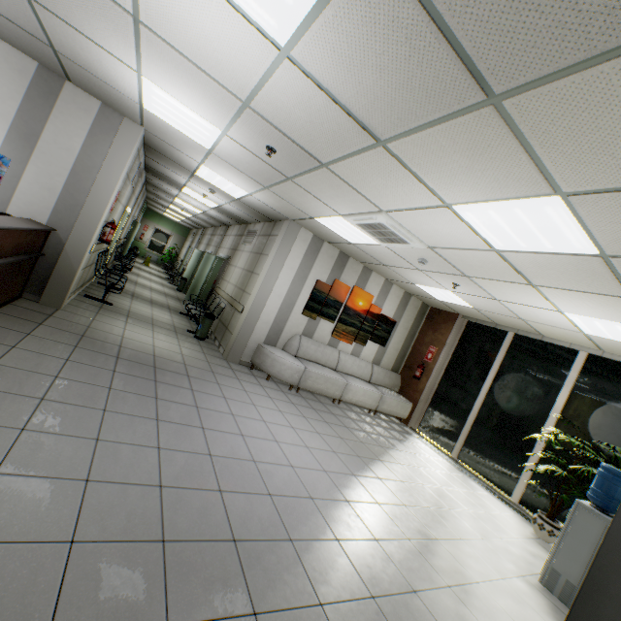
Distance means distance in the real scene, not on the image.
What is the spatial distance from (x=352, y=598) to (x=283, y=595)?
564mm

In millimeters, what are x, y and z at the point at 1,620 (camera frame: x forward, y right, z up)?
(1315, -1309, -1313)

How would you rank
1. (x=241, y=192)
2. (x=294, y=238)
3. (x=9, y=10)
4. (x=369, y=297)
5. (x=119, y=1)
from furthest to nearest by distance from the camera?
(x=369, y=297) > (x=294, y=238) > (x=241, y=192) > (x=9, y=10) > (x=119, y=1)

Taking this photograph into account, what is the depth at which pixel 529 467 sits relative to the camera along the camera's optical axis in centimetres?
599

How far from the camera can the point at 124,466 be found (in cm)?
246

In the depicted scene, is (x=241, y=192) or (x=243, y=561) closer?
(x=243, y=561)

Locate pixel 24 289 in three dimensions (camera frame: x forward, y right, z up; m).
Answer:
(4.85, -4.46, 0.33)

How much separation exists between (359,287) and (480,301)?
2.71m

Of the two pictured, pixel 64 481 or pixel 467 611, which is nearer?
pixel 64 481

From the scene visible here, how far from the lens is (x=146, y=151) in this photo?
6535 mm

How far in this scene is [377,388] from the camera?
8016mm

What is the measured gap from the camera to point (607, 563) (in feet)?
9.67

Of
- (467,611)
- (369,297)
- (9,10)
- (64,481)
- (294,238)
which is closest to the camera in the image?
(64,481)

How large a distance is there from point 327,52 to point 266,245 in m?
5.45

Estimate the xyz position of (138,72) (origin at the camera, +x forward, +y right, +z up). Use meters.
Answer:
(3.40, -1.89, 2.61)

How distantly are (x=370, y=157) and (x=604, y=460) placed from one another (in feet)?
21.0

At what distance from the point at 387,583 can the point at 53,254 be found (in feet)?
20.2

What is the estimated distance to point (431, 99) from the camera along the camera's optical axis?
6.52ft

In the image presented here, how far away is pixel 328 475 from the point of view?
377cm

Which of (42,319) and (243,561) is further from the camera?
(42,319)

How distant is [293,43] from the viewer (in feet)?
6.77

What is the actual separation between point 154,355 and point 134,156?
144 inches

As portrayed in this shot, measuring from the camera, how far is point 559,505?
4.96 meters
